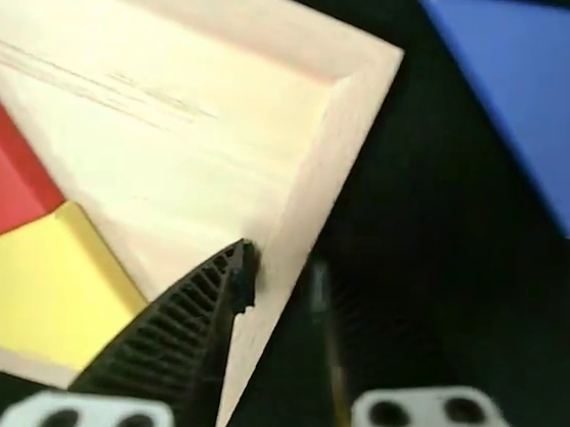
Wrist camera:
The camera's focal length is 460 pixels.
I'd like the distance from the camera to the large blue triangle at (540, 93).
94 millimeters
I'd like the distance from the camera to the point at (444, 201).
118 millimeters
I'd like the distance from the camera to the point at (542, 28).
90 millimeters
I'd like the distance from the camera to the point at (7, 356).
143 millimeters
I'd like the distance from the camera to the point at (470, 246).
123 millimeters
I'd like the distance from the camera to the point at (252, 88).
110 millimeters
